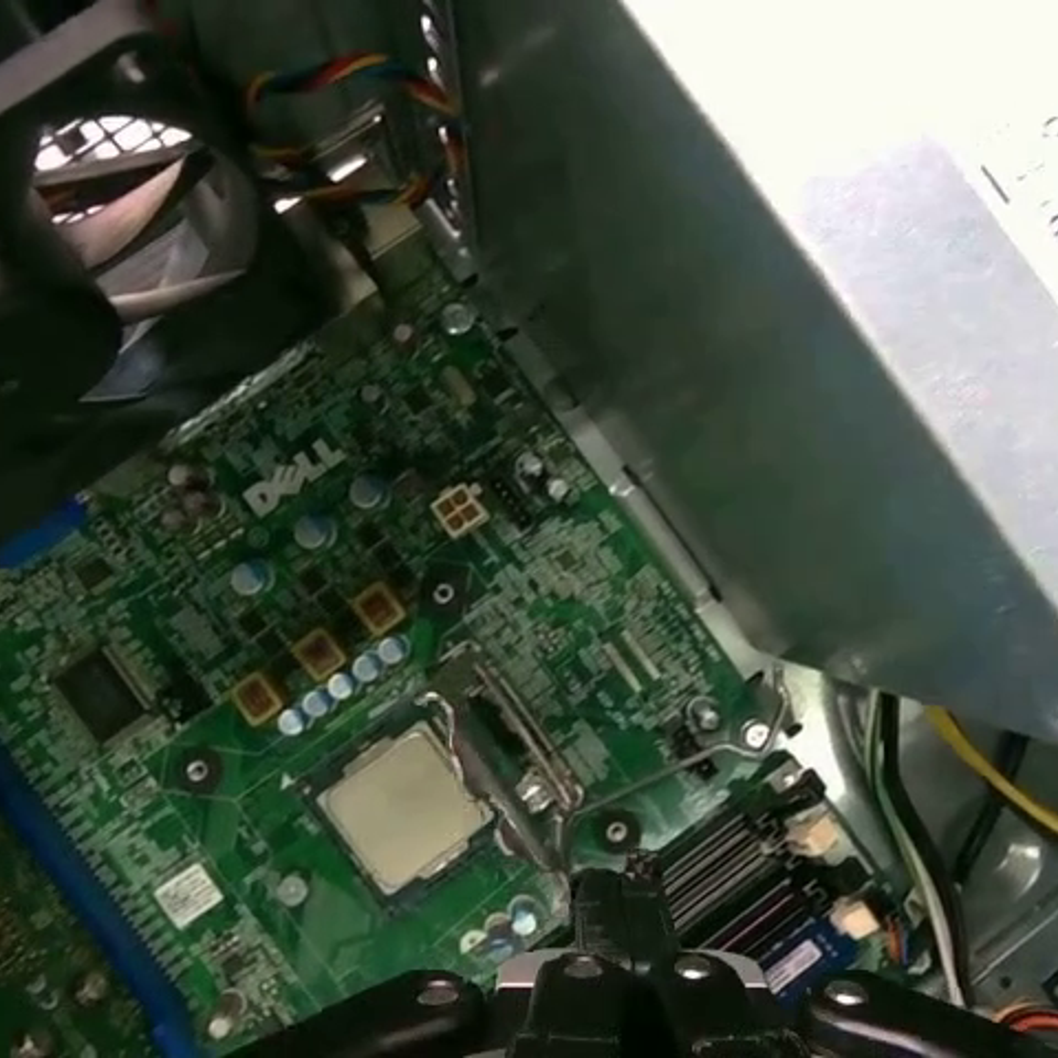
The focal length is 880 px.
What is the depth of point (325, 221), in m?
0.192
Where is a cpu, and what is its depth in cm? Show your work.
Pixel: (400, 807)
Edge pixels: (367, 747), (447, 865)
Size in the image = √((447 − 367)² + (865 − 747)²) = 143 px
Real size ≈ 3.6 cm
Distance = focal length × real size / size in the image = 880 × 3.6 / 143 = 22.2 cm
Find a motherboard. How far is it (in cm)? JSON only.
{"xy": [195, 660], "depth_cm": 21.8}
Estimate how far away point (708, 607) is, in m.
0.237
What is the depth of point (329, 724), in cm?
21.9
